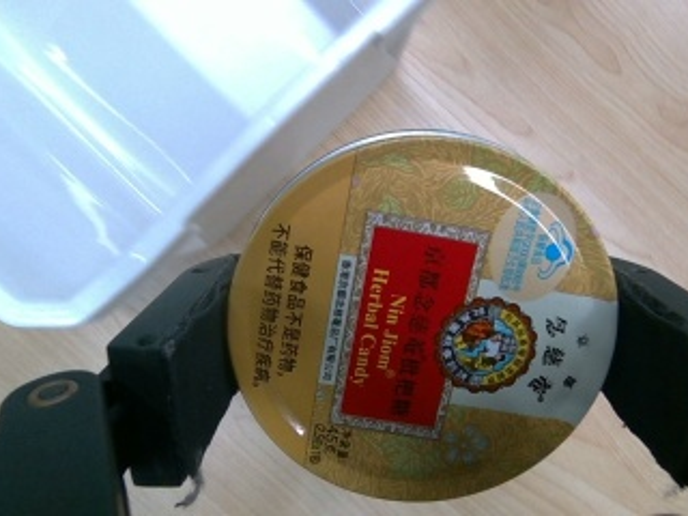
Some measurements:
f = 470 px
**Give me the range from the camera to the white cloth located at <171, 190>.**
No white cloth in view, so I can't say.

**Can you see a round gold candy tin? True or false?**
true

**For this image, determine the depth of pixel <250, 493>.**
around 26.4 centimetres

